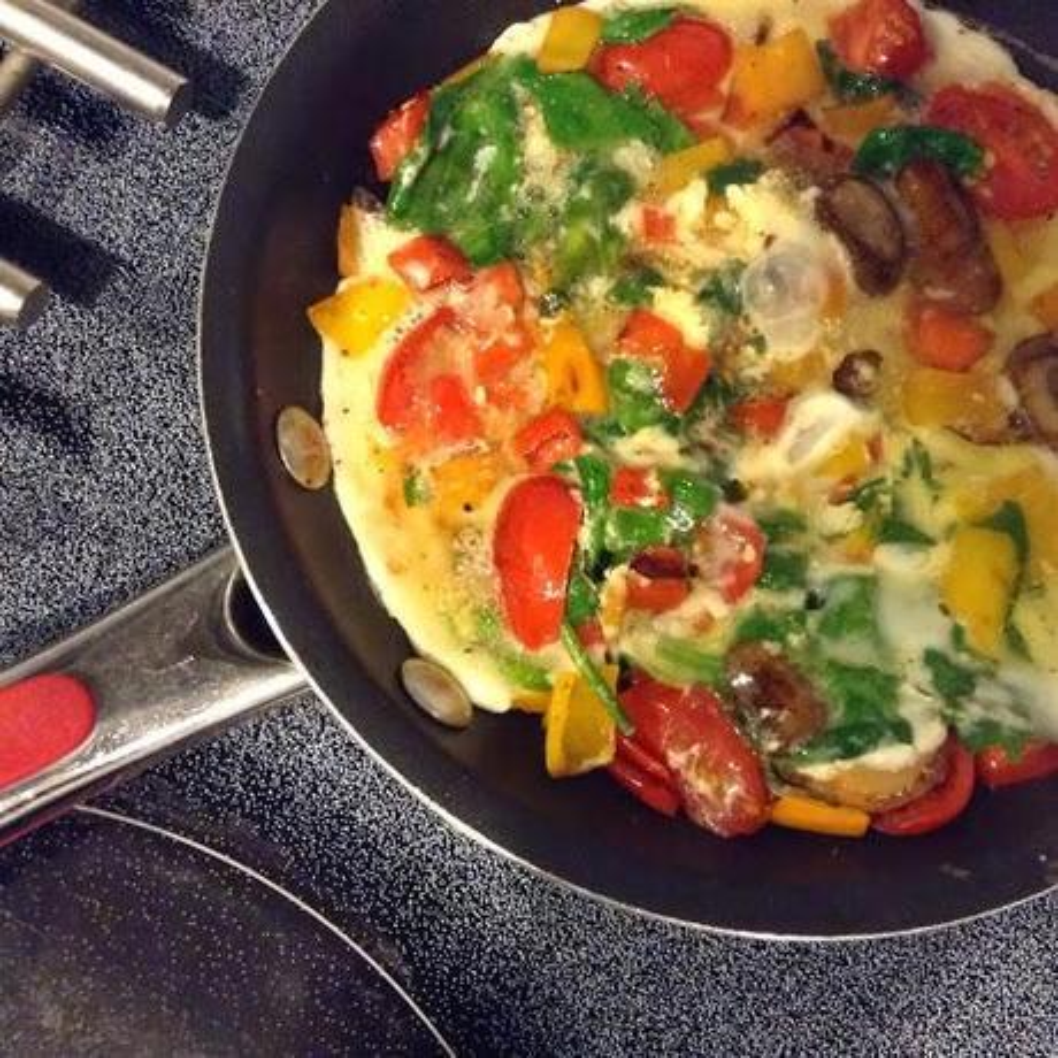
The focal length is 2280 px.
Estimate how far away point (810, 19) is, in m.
0.533
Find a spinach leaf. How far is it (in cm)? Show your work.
Location: (465, 169)
Edge pixels: (451, 240), (488, 65)
Size in the image = √((488 − 451)² + (240 − 65)²) = 179 px
Real size ≈ 4.0 cm
Depth = focal length × real size / size in the image = 2280 × 4.0 / 179 = 50.9 cm
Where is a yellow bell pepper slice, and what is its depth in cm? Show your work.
Location: (980, 585)
Edge pixels: (980, 527), (980, 652)
Size in the image = 652 − 527 = 125 px
Real size ≈ 2.7 cm
Depth = focal length × real size / size in the image = 2280 × 2.7 / 125 = 49.2 cm
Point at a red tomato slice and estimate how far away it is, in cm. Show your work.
Location: (534, 557)
Edge pixels: (530, 649), (543, 474)
Size in the image = √((543 − 530)² + (649 − 474)²) = 175 px
Real size ≈ 3.8 cm
Depth = focal length × real size / size in the image = 2280 × 3.8 / 175 = 49.5 cm
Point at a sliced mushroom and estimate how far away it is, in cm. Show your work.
Location: (948, 240)
Edge pixels: (916, 162), (976, 311)
Size in the image = √((976 − 916)² + (311 − 162)²) = 161 px
Real size ≈ 3.6 cm
Depth = focal length × real size / size in the image = 2280 × 3.6 / 161 = 51.0 cm
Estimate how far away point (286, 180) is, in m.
0.496
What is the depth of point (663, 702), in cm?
50.2
